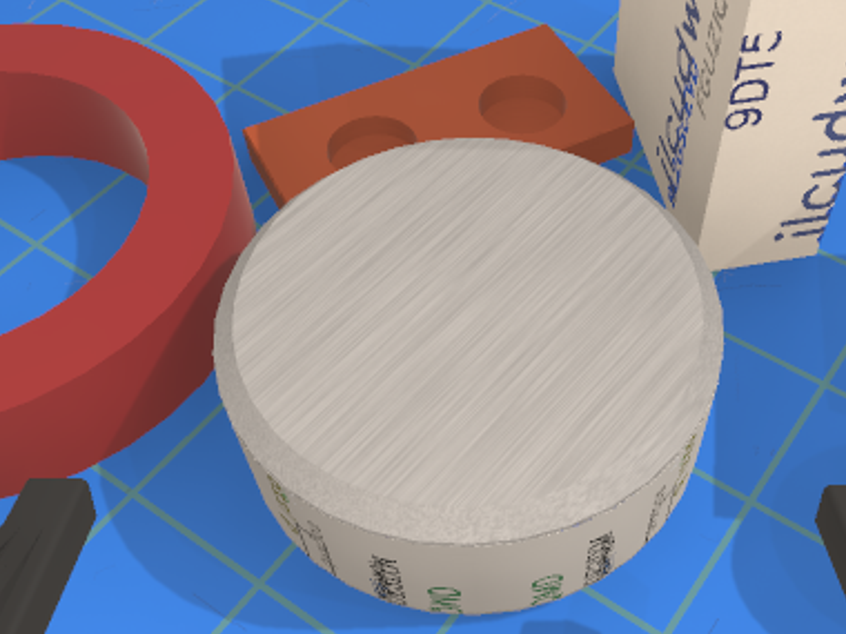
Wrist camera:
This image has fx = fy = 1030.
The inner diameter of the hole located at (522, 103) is 2.0 centimeters.
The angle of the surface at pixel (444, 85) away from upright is 90 deg.
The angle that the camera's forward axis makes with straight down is 39 deg.
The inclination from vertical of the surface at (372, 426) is 90 deg.
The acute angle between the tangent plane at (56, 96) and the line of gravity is 0 deg.
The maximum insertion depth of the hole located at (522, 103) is 0.7 centimeters.
